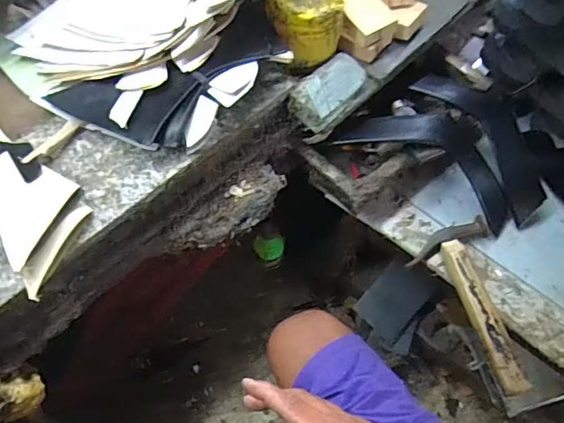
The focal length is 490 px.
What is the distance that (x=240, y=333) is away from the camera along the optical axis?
111.1cm

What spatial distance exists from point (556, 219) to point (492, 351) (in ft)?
0.79

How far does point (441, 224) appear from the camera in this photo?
2.346 ft

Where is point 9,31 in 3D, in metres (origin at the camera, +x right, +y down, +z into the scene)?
(-0.333, -0.220, 0.595)

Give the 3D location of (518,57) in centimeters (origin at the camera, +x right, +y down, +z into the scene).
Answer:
(34.5, -22.4, 70.8)

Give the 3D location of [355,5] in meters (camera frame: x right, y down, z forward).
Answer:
(0.092, -0.259, 0.611)

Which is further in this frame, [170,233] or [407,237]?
[407,237]

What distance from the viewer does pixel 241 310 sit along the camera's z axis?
1.12 meters

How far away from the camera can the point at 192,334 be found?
1.08 metres

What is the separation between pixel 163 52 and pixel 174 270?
2.176ft

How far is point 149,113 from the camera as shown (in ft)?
1.69

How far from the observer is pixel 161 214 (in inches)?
22.67

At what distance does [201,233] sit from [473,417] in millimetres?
769

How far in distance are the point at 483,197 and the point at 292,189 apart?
0.53 m

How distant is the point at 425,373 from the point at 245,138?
2.371 feet

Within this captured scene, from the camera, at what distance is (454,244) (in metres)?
0.67

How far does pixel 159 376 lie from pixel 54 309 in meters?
0.57

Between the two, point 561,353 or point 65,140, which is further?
point 561,353

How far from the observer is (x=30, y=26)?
583mm

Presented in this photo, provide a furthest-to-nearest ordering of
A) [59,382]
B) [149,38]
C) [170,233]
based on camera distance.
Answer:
[59,382], [170,233], [149,38]

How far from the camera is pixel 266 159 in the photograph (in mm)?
648

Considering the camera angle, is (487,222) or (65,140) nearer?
(65,140)

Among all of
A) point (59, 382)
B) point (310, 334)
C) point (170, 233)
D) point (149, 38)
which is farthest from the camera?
point (59, 382)
